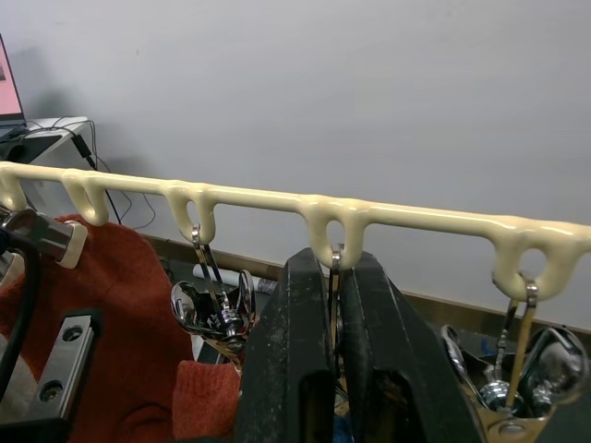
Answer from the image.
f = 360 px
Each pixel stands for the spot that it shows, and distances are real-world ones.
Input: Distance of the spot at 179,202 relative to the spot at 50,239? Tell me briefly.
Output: Around 7.7 cm.
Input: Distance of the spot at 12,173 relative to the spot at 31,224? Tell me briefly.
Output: Around 2.0 cm.
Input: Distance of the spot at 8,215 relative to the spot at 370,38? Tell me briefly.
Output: Around 70.0 cm.
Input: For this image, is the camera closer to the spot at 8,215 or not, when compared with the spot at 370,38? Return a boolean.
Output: True
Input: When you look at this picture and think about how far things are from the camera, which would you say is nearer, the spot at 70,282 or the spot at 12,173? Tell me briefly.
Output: Looks like the spot at 12,173.
